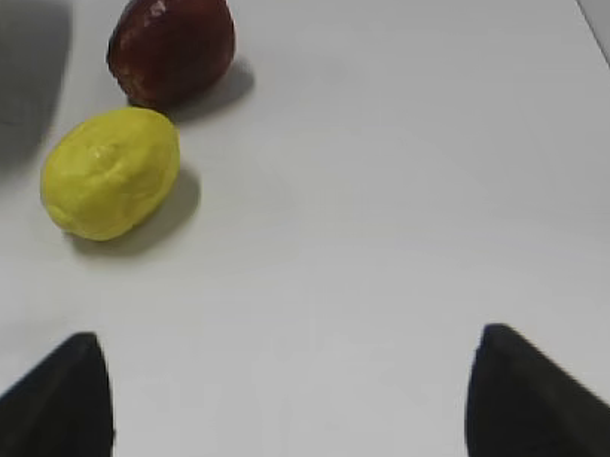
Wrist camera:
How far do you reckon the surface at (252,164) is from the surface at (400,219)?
approx 9.9 centimetres
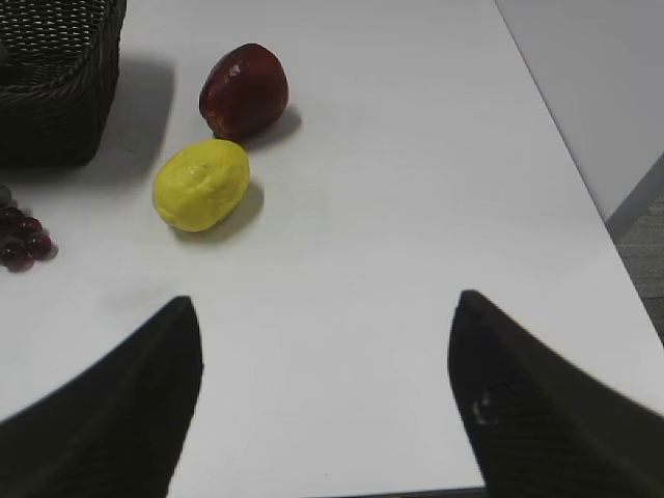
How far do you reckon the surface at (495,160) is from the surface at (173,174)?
approx 28.7 centimetres
